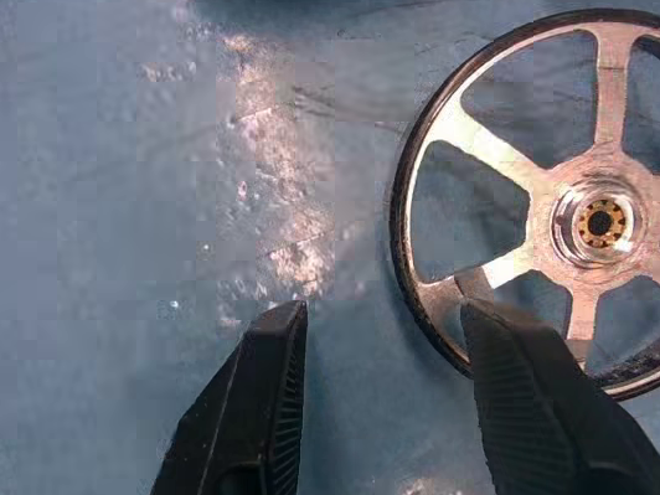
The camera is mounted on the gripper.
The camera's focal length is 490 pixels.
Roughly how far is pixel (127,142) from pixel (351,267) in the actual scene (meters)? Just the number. 0.063
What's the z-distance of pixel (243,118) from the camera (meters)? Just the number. 0.122
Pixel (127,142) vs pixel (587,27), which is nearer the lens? pixel (587,27)
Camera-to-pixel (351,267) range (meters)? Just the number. 0.118
